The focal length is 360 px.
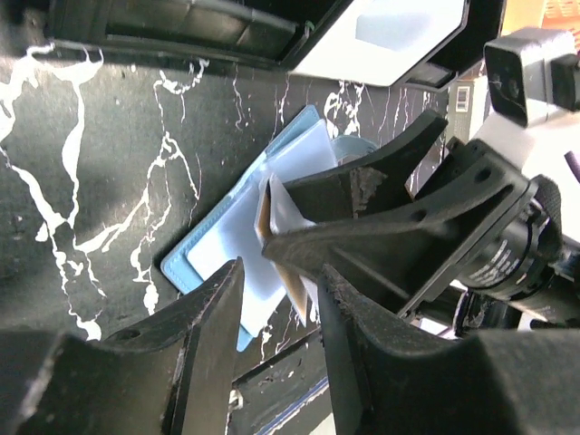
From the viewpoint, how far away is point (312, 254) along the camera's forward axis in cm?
18.9

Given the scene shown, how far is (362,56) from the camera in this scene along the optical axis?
0.733 feet

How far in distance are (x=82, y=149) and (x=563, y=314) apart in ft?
0.930

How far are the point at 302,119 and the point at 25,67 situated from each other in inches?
6.49

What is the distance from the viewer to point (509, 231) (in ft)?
0.642

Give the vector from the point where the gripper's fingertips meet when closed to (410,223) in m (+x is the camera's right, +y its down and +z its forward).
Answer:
(0.061, -0.017, 0.018)

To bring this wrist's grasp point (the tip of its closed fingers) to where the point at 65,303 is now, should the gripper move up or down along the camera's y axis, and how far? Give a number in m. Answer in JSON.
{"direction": "down", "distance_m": 0.019}

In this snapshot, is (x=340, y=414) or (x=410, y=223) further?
(x=410, y=223)

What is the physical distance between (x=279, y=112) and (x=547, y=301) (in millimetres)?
205

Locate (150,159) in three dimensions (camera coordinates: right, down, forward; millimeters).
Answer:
(-66, -30, 177)

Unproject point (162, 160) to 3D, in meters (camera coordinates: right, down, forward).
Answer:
(-0.062, -0.030, 0.183)

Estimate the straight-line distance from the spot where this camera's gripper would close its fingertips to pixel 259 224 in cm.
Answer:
6.7

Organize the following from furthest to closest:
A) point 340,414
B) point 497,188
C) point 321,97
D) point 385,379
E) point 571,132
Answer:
point 321,97, point 571,132, point 497,188, point 340,414, point 385,379

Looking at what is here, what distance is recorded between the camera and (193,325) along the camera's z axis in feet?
0.254

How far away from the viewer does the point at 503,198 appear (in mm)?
152

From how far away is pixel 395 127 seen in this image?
0.377 m

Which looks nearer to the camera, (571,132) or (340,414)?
(340,414)

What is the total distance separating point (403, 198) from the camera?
0.242 meters

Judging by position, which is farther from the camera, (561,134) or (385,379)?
(561,134)

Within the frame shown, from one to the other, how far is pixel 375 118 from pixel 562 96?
0.610 feet

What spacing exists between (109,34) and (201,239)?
0.371 feet

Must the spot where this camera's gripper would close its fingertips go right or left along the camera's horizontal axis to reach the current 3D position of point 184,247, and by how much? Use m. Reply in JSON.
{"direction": "left", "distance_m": 0.054}

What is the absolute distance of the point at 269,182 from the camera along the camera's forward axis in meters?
0.232

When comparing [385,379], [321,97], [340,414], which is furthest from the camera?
[321,97]

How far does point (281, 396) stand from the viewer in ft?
1.067

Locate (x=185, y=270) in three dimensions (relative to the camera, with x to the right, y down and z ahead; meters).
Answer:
(-0.057, 0.029, 0.205)

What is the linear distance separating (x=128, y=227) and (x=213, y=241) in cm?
5.1
